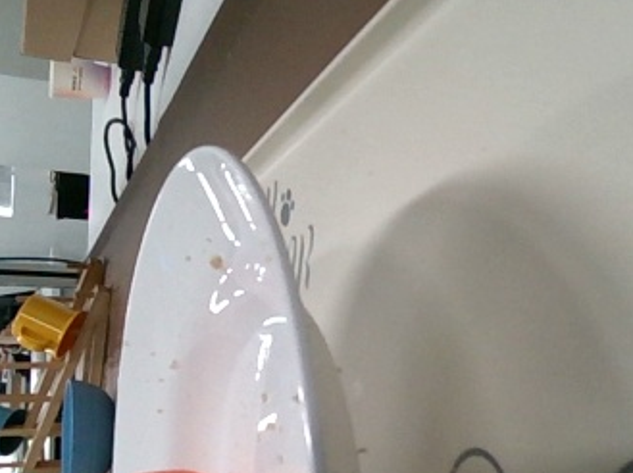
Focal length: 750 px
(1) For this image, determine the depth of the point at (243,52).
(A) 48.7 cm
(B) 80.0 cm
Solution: A
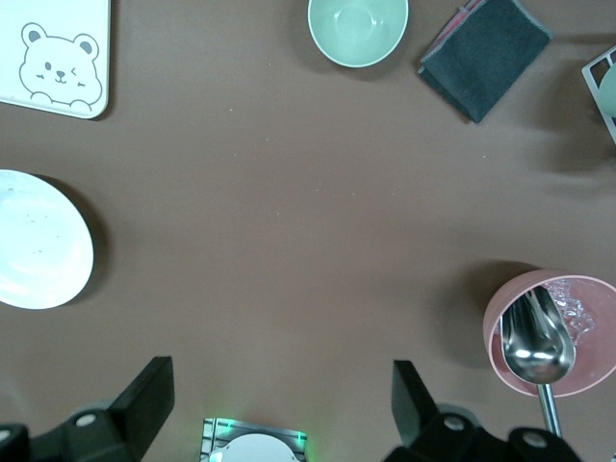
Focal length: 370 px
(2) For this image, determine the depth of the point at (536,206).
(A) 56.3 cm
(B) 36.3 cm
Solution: A
